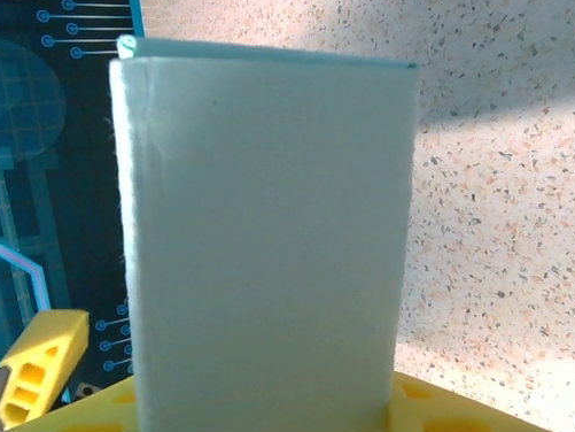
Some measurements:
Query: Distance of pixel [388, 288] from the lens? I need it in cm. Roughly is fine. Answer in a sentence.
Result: The z-distance from the camera to pixel [388, 288] is 7 centimetres.
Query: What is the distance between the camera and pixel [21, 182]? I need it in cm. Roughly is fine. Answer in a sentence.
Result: Pixel [21, 182] sits 67 centimetres from the camera.
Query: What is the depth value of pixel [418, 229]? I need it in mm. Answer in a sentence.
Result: Pixel [418, 229] has a depth from the camera of 258 millimetres.
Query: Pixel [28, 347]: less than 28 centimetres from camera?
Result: Yes.
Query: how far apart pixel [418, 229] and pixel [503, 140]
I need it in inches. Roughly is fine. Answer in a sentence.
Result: The actual distance between pixel [418, 229] and pixel [503, 140] is close to 3 inches.
